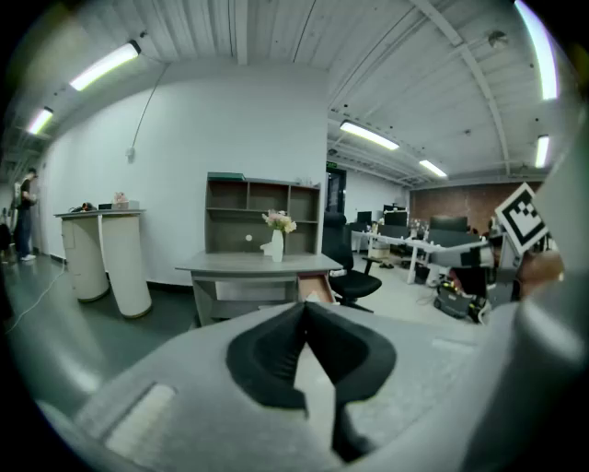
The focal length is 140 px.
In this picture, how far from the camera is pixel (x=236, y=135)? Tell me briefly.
About 101.2 centimetres from the camera.

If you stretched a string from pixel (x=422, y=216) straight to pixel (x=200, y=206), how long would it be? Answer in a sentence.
They're about 606.7 centimetres apart.

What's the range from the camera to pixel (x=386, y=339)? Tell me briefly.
5.0 centimetres or so.

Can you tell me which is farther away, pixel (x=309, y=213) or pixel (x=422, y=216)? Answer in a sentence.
I think pixel (x=422, y=216).

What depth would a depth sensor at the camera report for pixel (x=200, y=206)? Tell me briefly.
About 102.6 centimetres.

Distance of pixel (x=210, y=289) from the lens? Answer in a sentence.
The depth is 95.6 centimetres.

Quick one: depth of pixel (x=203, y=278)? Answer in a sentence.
I'd say 72.2 centimetres.

